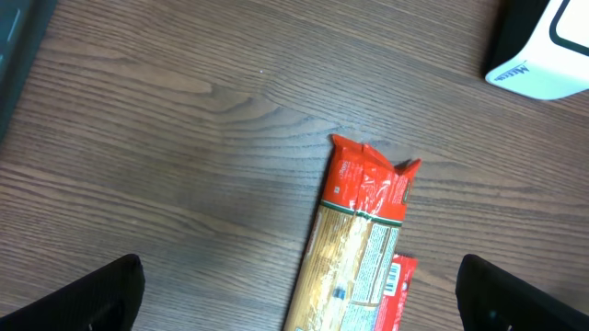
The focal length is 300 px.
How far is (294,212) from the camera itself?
0.302 metres

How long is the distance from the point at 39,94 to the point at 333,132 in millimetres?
276

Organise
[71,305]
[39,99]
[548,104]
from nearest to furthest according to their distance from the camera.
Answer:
[71,305]
[39,99]
[548,104]

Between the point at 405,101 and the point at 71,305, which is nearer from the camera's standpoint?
the point at 71,305

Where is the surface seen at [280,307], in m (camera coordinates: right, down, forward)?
(-0.015, 0.143, 0.302)

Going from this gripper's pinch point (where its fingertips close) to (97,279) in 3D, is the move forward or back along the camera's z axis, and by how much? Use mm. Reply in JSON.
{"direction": "back", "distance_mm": 19}

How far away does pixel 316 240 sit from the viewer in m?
0.284

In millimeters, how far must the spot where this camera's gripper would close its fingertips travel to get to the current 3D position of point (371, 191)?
193

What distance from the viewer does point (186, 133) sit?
11.28 inches

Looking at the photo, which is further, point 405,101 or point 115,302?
point 405,101

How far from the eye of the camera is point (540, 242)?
34.1 centimetres

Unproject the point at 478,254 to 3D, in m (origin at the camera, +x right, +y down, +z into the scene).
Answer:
(0.203, 0.098, 0.330)

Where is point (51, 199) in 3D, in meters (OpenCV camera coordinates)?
(-0.224, 0.030, 0.271)

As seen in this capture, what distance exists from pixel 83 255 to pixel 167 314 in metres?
0.096

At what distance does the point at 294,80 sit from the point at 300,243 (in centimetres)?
16.4

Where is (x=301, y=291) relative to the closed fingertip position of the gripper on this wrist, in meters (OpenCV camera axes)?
(0.007, 0.086, 0.190)

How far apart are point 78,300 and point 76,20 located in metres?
0.303

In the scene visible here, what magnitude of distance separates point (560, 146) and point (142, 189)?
457 mm

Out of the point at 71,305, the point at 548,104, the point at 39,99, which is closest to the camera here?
the point at 71,305

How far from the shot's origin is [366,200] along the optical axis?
273mm

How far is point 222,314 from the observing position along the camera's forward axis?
294 mm

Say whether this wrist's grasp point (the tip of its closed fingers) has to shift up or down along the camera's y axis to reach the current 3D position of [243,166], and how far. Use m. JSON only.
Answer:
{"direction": "up", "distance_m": 0.033}

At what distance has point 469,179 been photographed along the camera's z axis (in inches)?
12.88

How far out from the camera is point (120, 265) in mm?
85

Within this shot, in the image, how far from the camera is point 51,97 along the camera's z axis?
0.270m

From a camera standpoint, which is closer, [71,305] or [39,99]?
[71,305]

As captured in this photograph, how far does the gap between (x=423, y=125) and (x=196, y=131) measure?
0.235m
